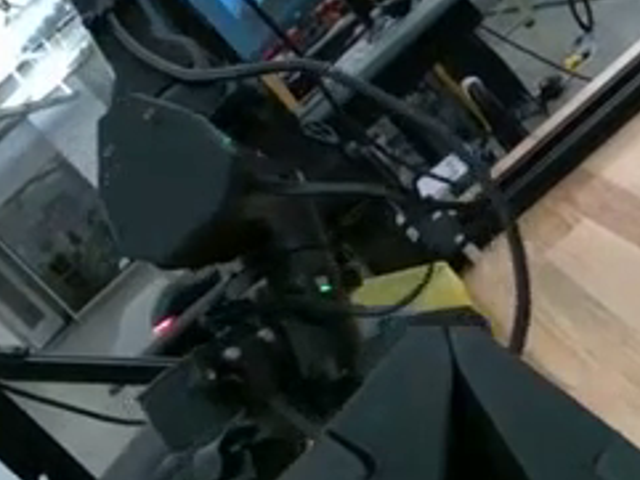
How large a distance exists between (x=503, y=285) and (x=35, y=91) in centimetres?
448.1

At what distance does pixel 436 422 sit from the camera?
77 millimetres

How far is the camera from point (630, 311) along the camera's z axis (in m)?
0.501

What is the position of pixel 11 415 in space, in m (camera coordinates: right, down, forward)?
(-0.276, 0.157, 0.791)

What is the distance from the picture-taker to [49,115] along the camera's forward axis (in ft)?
15.988

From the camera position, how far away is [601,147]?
0.756m

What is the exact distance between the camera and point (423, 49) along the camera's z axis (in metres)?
1.317

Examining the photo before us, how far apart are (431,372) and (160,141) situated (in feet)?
0.952

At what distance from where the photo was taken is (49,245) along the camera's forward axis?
4841mm

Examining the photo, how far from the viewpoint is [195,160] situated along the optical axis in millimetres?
356

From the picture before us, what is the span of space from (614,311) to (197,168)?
0.288m

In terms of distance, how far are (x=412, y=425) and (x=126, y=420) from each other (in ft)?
2.628

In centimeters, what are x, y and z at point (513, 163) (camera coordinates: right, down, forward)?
(19.1, -7.6, 83.6)

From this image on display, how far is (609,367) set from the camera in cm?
47.3

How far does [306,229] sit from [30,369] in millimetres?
456

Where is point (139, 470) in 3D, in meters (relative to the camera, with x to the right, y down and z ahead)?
(-0.152, 0.196, 0.744)

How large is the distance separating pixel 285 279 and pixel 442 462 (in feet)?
1.106

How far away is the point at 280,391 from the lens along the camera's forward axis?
0.398 meters
